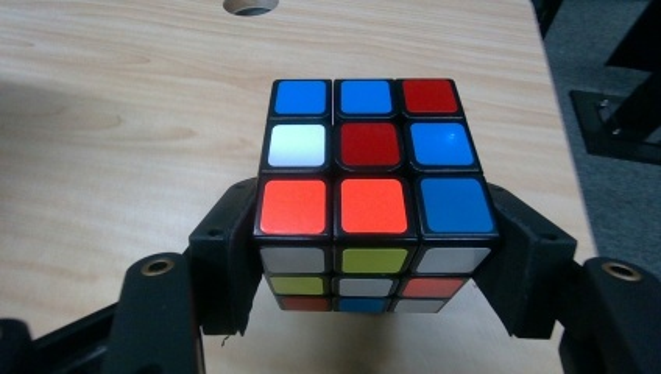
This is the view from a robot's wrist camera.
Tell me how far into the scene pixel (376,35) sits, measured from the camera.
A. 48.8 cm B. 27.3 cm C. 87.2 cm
B
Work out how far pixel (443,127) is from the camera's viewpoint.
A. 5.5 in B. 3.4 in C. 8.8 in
B
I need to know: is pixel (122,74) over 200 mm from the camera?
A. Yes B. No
A
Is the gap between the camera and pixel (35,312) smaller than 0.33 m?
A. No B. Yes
B
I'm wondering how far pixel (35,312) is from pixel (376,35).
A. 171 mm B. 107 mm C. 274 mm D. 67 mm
C
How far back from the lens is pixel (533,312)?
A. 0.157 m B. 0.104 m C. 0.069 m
C
